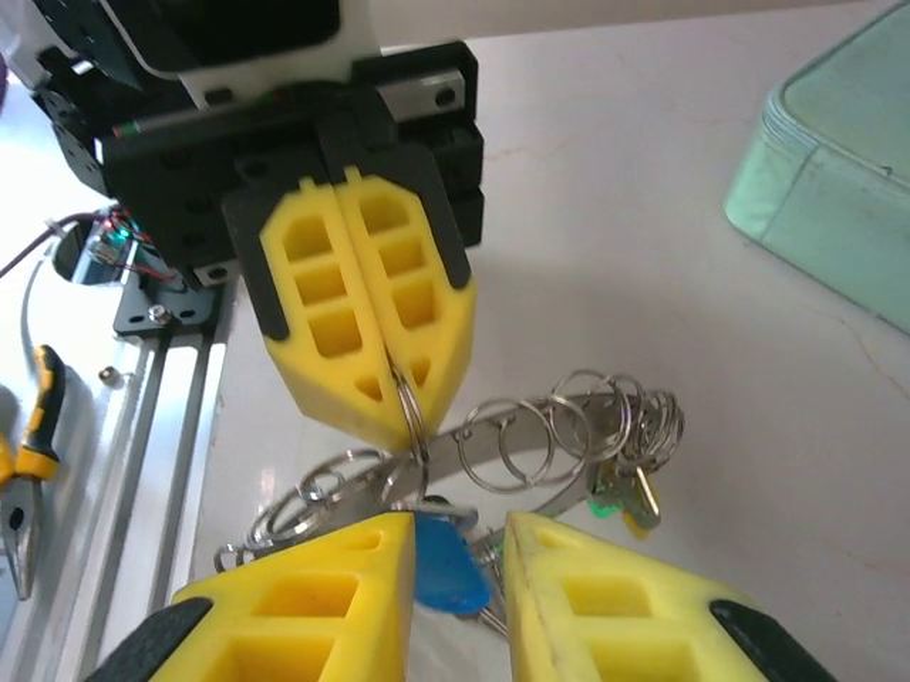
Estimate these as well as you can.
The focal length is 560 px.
(1) How far would the fingers have to move in a straight line to touch the blue tag at (448, 569), in centimeters? Just the number.
Solution: 3.9
